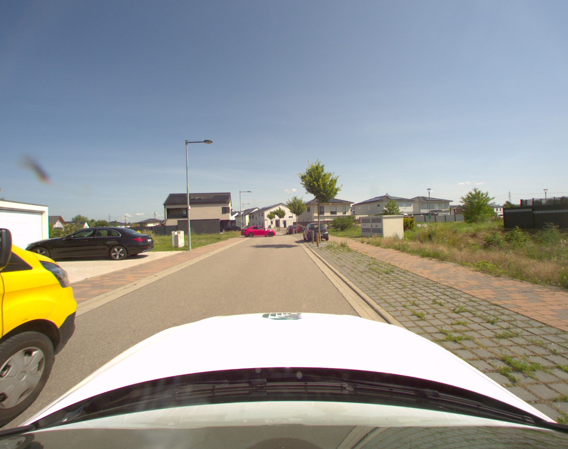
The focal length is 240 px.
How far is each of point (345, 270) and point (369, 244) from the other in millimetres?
7373

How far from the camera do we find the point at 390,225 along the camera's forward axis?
19.0 metres

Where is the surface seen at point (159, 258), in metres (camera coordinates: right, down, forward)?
(-5.64, 1.52, 10.62)

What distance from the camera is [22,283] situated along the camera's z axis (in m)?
1.96

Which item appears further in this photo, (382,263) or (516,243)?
(516,243)

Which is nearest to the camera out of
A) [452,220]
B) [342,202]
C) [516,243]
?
[516,243]

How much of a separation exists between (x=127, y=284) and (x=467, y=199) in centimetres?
3604

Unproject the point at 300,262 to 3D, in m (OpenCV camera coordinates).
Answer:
(0.58, 1.45, 9.23)

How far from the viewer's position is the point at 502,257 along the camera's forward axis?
22.6ft

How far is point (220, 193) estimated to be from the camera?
183 feet

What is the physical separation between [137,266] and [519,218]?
28302 mm

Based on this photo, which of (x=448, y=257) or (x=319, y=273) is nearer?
(x=319, y=273)

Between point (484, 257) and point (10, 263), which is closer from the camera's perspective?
point (10, 263)

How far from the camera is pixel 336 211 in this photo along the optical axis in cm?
5690

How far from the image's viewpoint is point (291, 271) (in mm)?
7600

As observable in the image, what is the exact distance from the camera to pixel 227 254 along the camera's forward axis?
12245 mm

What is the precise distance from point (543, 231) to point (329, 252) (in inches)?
739

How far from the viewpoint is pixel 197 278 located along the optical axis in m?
6.70

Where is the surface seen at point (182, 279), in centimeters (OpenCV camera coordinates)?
(-285, 150, 659)

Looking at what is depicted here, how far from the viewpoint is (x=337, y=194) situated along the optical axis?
15.6 m

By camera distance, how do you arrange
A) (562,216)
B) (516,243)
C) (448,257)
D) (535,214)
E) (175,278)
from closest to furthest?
(175,278), (448,257), (516,243), (562,216), (535,214)

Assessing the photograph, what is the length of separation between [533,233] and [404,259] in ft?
60.7

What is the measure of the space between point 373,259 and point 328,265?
5.83ft
